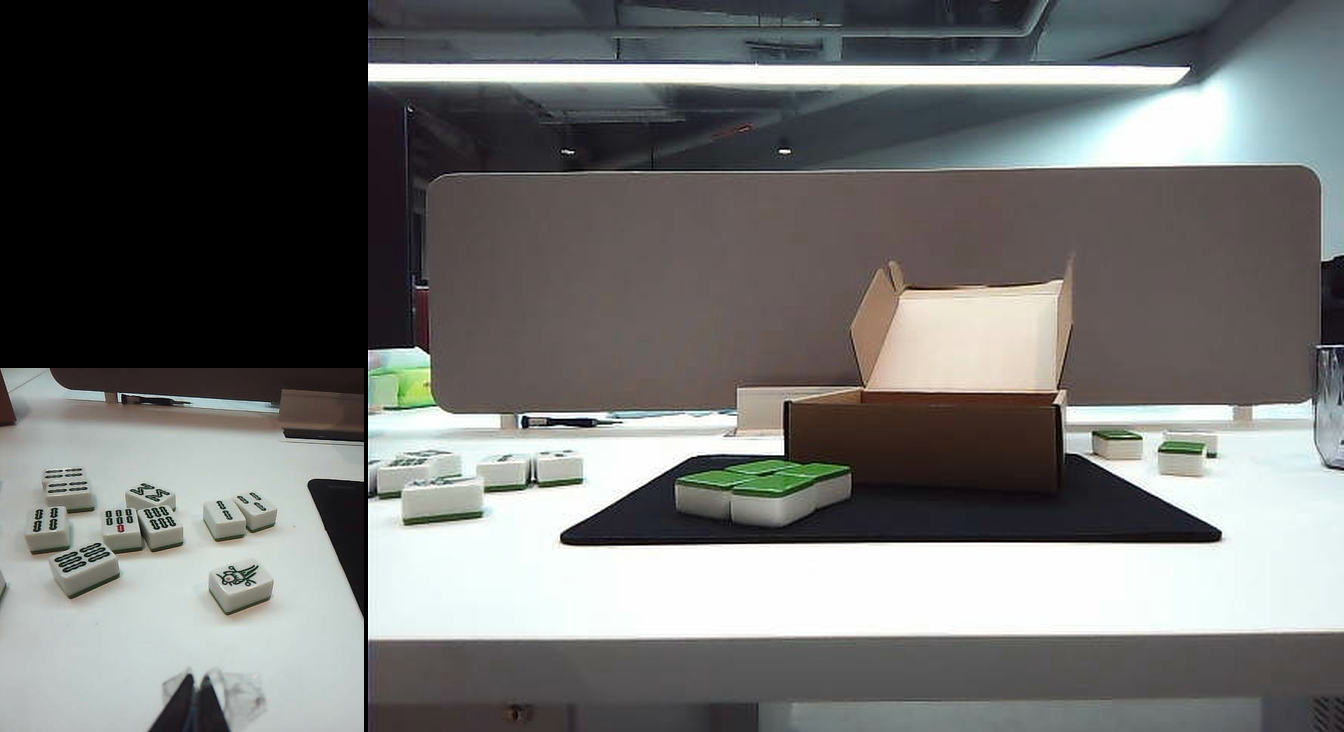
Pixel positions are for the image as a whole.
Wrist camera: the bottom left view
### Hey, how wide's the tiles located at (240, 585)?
49 mm.

